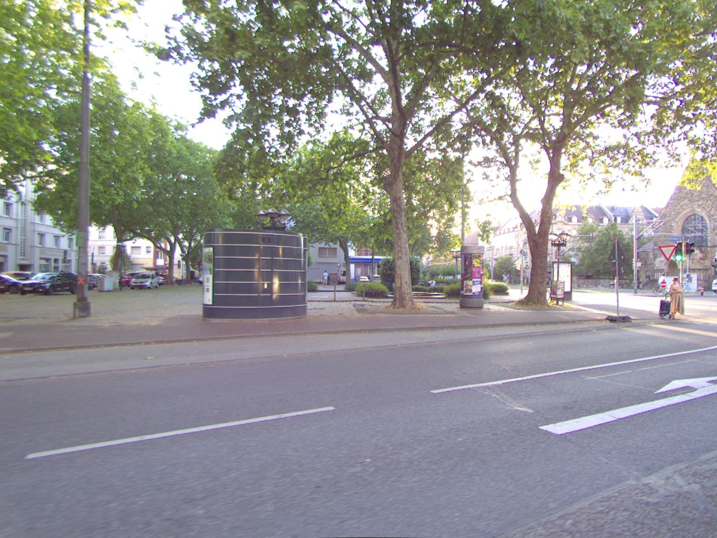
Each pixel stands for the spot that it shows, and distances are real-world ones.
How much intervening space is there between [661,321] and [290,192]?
1859 centimetres

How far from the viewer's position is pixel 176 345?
10.1m

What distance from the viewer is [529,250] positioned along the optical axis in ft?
71.7

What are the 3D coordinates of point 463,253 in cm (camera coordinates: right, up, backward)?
(485, 66, -2030)

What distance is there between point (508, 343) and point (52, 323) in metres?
12.0

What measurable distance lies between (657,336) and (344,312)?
9.52m

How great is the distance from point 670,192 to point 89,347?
294 feet

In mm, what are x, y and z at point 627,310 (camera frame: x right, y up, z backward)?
(11606, -1735, -18652)

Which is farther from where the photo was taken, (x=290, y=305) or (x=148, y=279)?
(x=148, y=279)

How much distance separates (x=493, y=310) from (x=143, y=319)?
12.5m

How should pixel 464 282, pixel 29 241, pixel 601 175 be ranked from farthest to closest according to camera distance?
1. pixel 29 241
2. pixel 601 175
3. pixel 464 282

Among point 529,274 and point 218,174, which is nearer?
point 218,174

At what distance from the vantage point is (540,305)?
20.6 meters

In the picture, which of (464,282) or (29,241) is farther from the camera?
(29,241)

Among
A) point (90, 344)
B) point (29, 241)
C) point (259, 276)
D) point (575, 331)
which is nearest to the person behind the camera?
point (90, 344)

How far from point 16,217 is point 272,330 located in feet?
198

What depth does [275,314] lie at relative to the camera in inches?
553

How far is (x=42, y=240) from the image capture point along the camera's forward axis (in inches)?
2441

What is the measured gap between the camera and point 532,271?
2196cm

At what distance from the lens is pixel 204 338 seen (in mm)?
11273

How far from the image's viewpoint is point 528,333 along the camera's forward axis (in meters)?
12.2

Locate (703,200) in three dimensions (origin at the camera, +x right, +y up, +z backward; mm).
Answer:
(54755, 10422, -68367)

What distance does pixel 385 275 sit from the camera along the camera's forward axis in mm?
38192
